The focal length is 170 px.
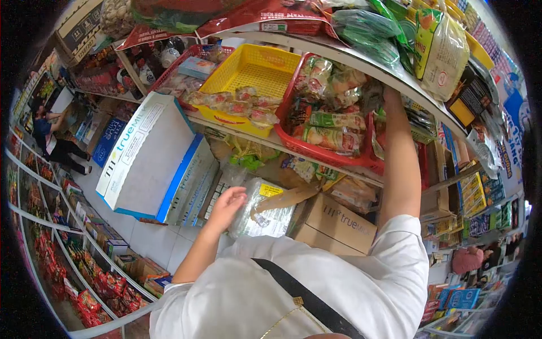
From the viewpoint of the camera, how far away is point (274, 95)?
0.643 metres

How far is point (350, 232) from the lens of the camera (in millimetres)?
732

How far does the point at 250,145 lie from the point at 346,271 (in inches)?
27.17

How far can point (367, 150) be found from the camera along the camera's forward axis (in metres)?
0.461

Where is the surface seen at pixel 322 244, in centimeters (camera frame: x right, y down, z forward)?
(22.0, 36.5, 67.9)

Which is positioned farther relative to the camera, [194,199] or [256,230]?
[194,199]

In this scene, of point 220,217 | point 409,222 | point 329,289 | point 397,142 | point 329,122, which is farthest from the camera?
point 329,122

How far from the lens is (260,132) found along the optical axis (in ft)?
1.814

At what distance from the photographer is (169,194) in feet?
1.926

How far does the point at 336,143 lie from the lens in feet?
1.469

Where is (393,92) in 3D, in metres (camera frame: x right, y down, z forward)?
(0.282, -0.160, 0.306)

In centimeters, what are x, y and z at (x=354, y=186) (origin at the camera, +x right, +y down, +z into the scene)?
(43.1, 13.3, 82.9)

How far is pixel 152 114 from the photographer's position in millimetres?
430

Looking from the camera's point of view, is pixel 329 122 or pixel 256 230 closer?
pixel 329 122

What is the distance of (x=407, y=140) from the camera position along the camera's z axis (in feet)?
0.901

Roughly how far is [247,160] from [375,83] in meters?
0.621

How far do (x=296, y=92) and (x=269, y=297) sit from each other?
559 millimetres

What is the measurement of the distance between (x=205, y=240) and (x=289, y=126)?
0.398 metres

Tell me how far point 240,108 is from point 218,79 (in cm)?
30.7

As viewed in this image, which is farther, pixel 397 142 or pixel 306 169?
pixel 306 169

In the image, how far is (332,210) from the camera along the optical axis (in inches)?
30.12

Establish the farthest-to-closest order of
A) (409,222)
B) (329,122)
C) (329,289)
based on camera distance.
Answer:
(329,122)
(409,222)
(329,289)

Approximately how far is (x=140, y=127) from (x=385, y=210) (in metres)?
0.677
